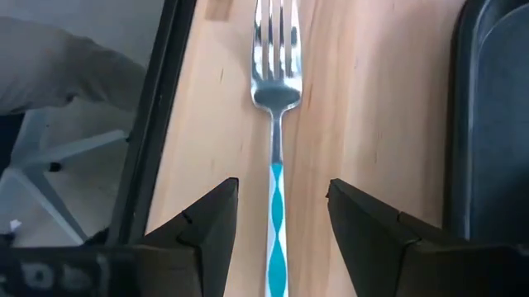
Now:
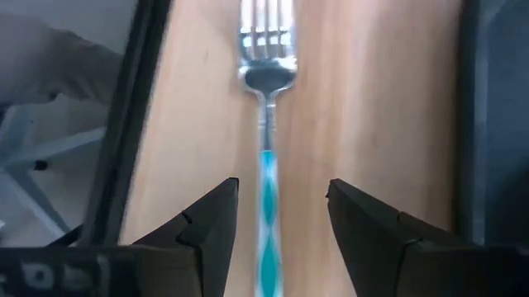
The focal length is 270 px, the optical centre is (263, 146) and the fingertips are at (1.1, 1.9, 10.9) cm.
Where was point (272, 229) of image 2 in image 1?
[278, 234]
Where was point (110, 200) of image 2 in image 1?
[134, 205]
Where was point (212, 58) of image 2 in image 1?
[226, 76]
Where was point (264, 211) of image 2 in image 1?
[272, 218]
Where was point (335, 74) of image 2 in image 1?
[339, 93]
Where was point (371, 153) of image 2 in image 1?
[372, 166]
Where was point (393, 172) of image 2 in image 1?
[392, 183]
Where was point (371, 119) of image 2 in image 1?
[371, 135]
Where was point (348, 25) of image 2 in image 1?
[352, 49]
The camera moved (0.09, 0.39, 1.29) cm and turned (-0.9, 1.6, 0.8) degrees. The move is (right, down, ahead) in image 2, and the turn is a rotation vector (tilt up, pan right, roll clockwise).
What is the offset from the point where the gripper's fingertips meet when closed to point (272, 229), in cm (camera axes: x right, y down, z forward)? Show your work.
In image 1: (278, 234)
Lens distortion: small
With the camera's turn undone = (278, 234) rotated by (0.9, -1.6, -0.8) degrees = (272, 229)
Disparity in x = 272 − 272 = 0 px, too small to triangulate
Estimated depth ≈ 11.1 cm
Right of the camera = (x − centre x) × depth ÷ focal length = (272 − 263) × 11.1 ÷ 270 = 0.4 cm
Down from the camera = (y − centre y) × depth ÷ focal length = (229 − 146) × 11.1 ÷ 270 = 3.4 cm
From the fingertips = (right, down, depth) − fingertips = (0.4, 3.4, 11.1) − (1.1, 1.9, 10.9) = (-0.7, 1.5, 0.2) cm
Is that point where the fingertips would close? maybe
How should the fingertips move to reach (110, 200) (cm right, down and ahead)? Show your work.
In image 1: (134, 205)
Lens distortion: small
With the camera's turn undone = (134, 205) rotated by (0.9, -1.6, -0.8) degrees = (126, 203)
Disparity in x = 126 − 110 = 16 px
Pixels from centre = 126 − 263 = -137 px
Depth = (focal length × move right − pixels from centre × move ahead) ÷ disparity = (270 × 0.09 − (-137) × 1.29) ÷ 16 = (24.3 − (-176.73)) ÷ 16 = 201.03 ÷ 16 = 12.6 cm
Right of the camera = (x − centre x) × depth ÷ focal length = (110 − 263) × 12.6 ÷ 270 = -7.1 cm
Down from the camera = (y − centre y) × depth ÷ focal length = (200 − 146) × 12.6 ÷ 270 = 2.5 cm
From the fingertips = (right, down, depth) − fingertips = (-7.1, 2.5, 12.6) − (1.1, 1.9, 10.9) = (-8.2, 0.6, 1.7) cm
Is that point where the fingertips would close? no
